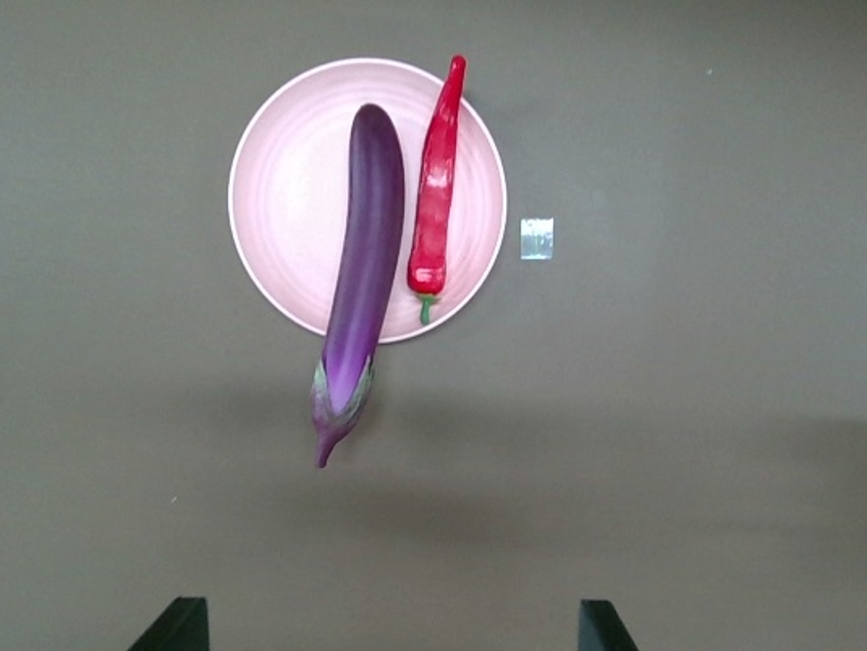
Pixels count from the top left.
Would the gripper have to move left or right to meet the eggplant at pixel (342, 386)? Left.
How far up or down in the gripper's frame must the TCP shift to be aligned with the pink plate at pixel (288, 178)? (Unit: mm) 181 mm up.
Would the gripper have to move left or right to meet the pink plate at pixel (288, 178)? Left.
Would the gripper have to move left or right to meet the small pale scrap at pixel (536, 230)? Right.
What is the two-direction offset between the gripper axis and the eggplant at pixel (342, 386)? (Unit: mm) 52 mm left; 33 mm up.
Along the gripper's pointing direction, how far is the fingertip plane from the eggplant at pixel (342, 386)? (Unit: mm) 256 mm.
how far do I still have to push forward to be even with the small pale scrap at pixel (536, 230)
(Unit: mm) 323 mm.
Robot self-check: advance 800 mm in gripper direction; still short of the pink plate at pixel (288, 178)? No.
